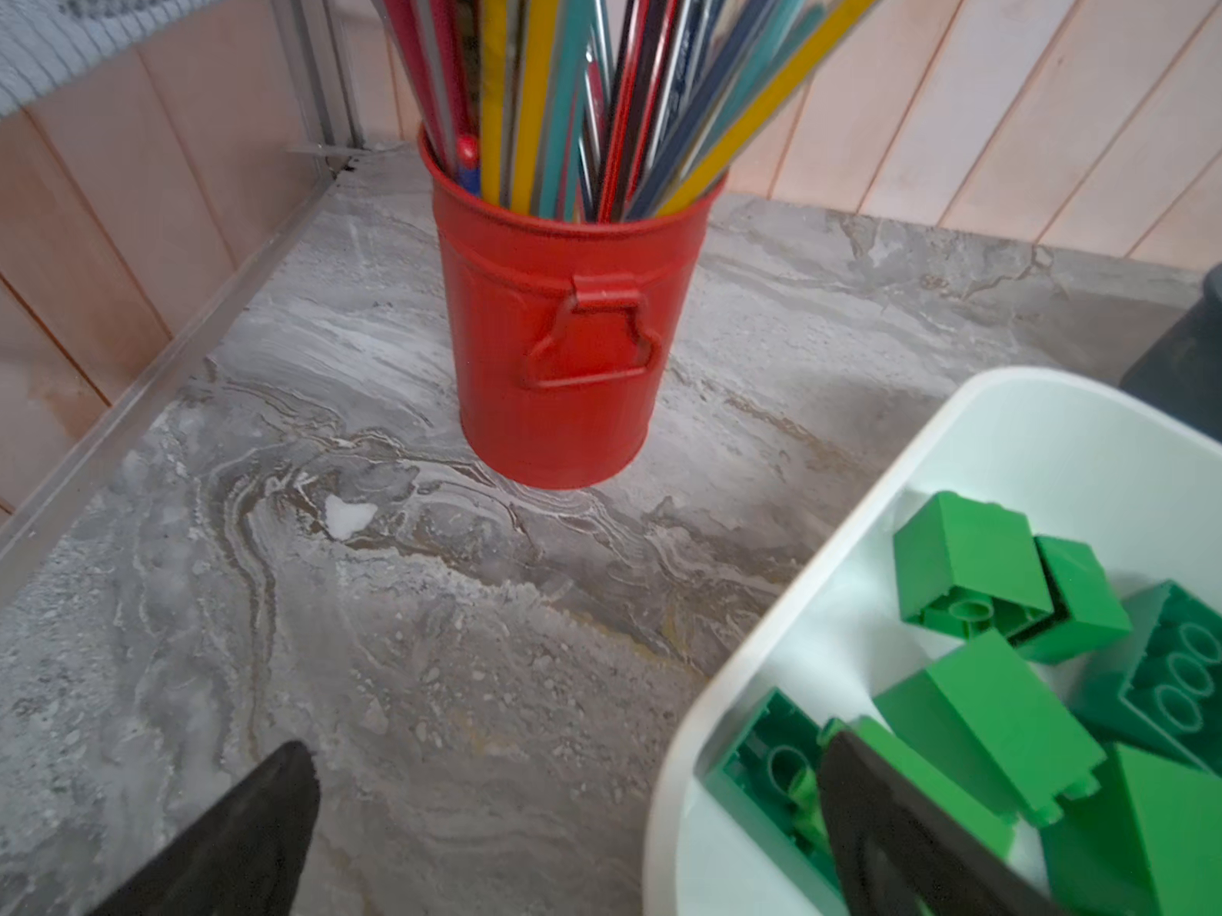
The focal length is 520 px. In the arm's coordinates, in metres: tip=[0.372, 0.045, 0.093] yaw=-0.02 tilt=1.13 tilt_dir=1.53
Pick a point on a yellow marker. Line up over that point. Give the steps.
Yellow marker: at (747, 122)
Where the gripper would land: (544, 821)
Gap right in the image ≈ 0.044 m
Gap up in the image ≈ 0.124 m
Image right, in the arm's axes = (cos(yaw), sin(yaw)) = (cos(-0.02), sin(-0.02)) = (1.000, -0.020)
Image up, in the arm's axes = (-sin(yaw), cos(yaw)) = (0.020, 1.000)
Move = gap right × image right + gap up × image up = 0.044 × (1.000, -0.020) + 0.124 × (0.020, 1.000) = (0.046, 0.123) m
New position = tip + move = (0.372, 0.045) + (0.046, 0.123) = (0.418, 0.168) m
Length of the move = √(0.046² + 0.123²) = 0.131 m
Already lined up (within 0.02 m)? 0.131 ≥ 0.02, so no
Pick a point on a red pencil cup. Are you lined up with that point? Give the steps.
Red pencil cup: at (563, 295)
Where the gripper would land: (544, 821)
Gap right in the image ≈ 0.000 m
Gap up in the image ≈ 0.109 m
Image right, in the arm's axes = (cos(yaw), sin(yaw)) = (cos(-0.02), sin(-0.02)) = (1.000, -0.020)
Image up, in the arm's axes = (-sin(yaw), cos(yaw)) = (0.020, 1.000)
Move = gap right × image right + gap up × image up = 0.000 × (1.000, -0.020) + 0.109 × (0.020, 1.000) = (0.002, 0.109) m
New position = tip + move = (0.372, 0.045) + (0.002, 0.109) = (0.374, 0.154) m
Length of the move = √(0.002² + 0.109²) = 0.109 m
Lined up (within 0.02 m)? 0.109 ≥ 0.02, so no
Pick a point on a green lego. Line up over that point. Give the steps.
Green lego: at (1163, 693)
Where the gripper would land: (544, 821)
Gap right in the image ≈ 0.201 m
Gap up in the image ≈ 0.031 m
Image right, in the arm's axes = (cos(yaw), sin(yaw)) = (cos(-0.02), sin(-0.02)) = (1.000, -0.020)
Image up, in the arm's axes = (-sin(yaw), cos(yaw)) = (0.020, 1.000)
Move = gap right × image right + gap up × image up = 0.201 × (1.000, -0.020) + 0.031 × (0.020, 1.000) = (0.202, 0.027) m
New position = tip + move = (0.372, 0.045) + (0.202, 0.027) = (0.574, 0.072) m
Length of the move = √(0.202² + 0.027²) = 0.204 m
Already lined up (within 0.02 m)? 0.204 ≥ 0.02, so no
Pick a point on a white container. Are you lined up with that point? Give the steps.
White container: at (1045, 443)
Where the gripper would land: (544, 821)
Gap right in the image ≈ 0.193 m
Gap up in the image ≈ 0.113 m
Image right, in the arm's axes = (cos(yaw), sin(yaw)) = (cos(-0.02), sin(-0.02)) = (1.000, -0.020)
Image up, in the arm's axes = (-sin(yaw), cos(yaw)) = (0.020, 1.000)
Move = gap right × image right + gap up × image up = 0.193 × (1.000, -0.020) + 0.113 × (0.020, 1.000) = (0.195, 0.109) m
New position = tip + move = (0.372, 0.045) + (0.195, 0.109) = (0.567, 0.154) m
Length of the move = √(0.195² + 0.109²) = 0.223 m
Lined up (within 0.02 m)? 0.223 ≥ 0.02, so no
